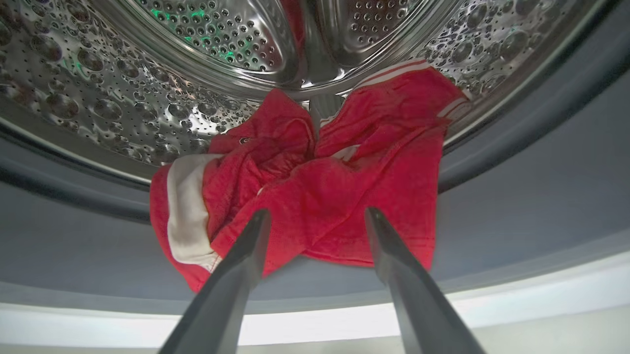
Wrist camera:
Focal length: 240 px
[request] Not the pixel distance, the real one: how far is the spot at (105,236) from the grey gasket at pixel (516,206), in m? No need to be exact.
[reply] 0.21 m
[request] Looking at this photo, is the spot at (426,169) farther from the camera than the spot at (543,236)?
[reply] yes
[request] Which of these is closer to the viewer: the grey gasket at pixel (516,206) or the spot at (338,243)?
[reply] the grey gasket at pixel (516,206)
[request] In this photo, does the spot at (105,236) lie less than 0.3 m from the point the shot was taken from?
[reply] yes
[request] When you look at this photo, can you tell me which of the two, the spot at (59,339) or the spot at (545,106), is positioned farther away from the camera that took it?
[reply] the spot at (59,339)
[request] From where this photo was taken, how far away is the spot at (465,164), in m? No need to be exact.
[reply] 0.14 m
